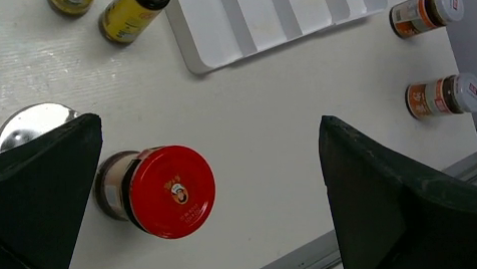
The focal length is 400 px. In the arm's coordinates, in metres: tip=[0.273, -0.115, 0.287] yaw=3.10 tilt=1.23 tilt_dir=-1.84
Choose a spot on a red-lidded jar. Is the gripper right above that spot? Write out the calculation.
Red-lidded jar: pixel (159, 190)
Going straight down, the gripper lands at: (68, 165)
Offset right in the image ≈ 0.039 m
Offset up in the image ≈ -0.023 m
Image right, in the arm's axes = (cos(yaw), sin(yaw)) = (cos(3.10), sin(3.10)) = (-0.999, 0.042)
Image up, in the arm's axes = (-sin(yaw), cos(yaw)) = (-0.042, -0.999)
Move = offset right × image right + offset up × image up = 0.039 × (-0.999, 0.042) + (-0.023) × (-0.042, -0.999) = (-0.038, 0.025) m
New position = tip + move = (0.273, -0.115) + (-0.038, 0.025) = (0.235, -0.090) m
Distance to move = √((-0.038)² + 0.025²) = 0.045 m
Lined up (within 0.02 m)? 0.045 ≥ 0.02, so no
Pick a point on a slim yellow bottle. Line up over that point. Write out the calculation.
Slim yellow bottle: pixel (127, 15)
Going straight down, the gripper lands at: (68, 165)
Offset right in the image ≈ 0.023 m
Offset up in the image ≈ 0.129 m
Image right, in the arm's axes = (cos(yaw), sin(yaw)) = (cos(3.10), sin(3.10)) = (-0.999, 0.042)
Image up, in the arm's axes = (-sin(yaw), cos(yaw)) = (-0.042, -0.999)
Move = offset right × image right + offset up × image up = 0.023 × (-0.999, 0.042) + 0.129 × (-0.042, -0.999) = (-0.028, -0.128) m
New position = tip + move = (0.273, -0.115) + (-0.028, -0.128) = (0.245, -0.243) m
Distance to move = √((-0.028)² + (-0.128)²) = 0.131 m
Lined up before the move (within 0.02 m)? 0.131 ≥ 0.02, so no
